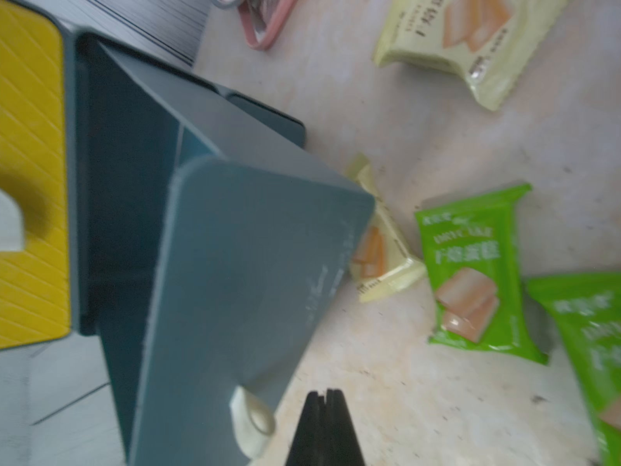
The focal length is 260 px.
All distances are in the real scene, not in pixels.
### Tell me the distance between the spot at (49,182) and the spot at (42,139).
Roughly 24 mm

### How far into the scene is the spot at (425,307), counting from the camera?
Roughly 149 mm

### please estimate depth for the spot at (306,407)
Roughly 82 mm

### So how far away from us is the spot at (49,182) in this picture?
Roughly 173 mm

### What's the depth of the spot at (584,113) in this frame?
Roughly 100 mm

